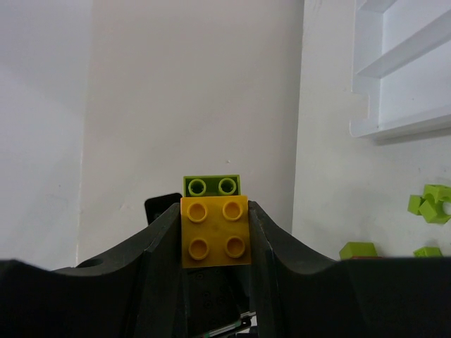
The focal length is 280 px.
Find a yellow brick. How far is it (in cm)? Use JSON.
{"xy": [215, 231], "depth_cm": 12.6}
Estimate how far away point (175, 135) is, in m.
0.729
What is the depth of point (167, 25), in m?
0.721
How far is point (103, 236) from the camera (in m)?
0.720
